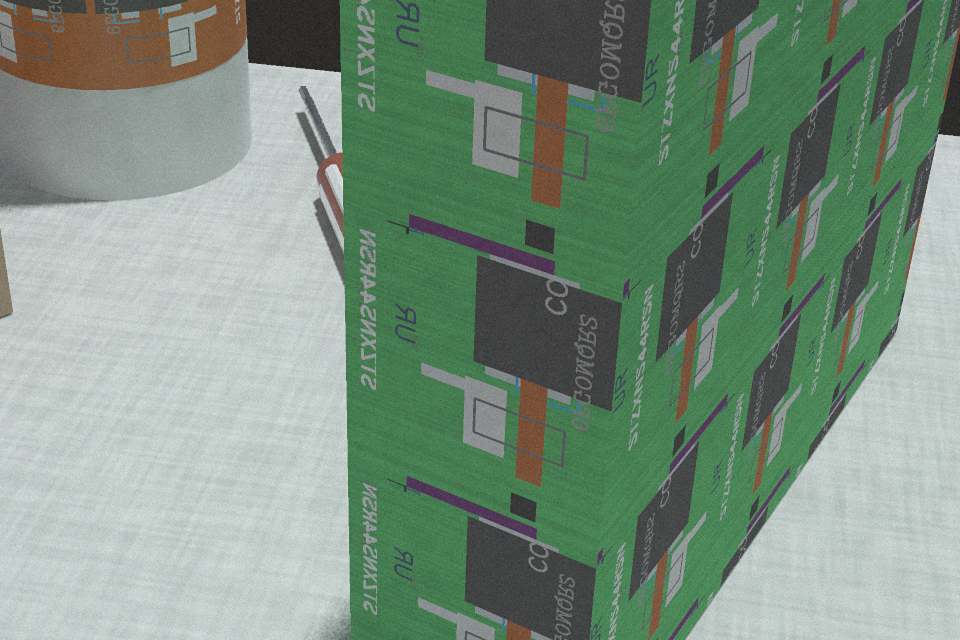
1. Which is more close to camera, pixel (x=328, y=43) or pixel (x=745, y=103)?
pixel (x=745, y=103)
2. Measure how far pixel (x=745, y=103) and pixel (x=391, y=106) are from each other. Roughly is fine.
about 6 centimeters
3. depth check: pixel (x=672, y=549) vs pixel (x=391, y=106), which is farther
pixel (x=672, y=549)
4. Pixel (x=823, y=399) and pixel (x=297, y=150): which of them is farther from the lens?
pixel (x=297, y=150)
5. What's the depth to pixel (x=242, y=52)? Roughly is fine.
about 54 centimeters
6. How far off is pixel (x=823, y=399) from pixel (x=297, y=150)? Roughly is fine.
about 23 centimeters
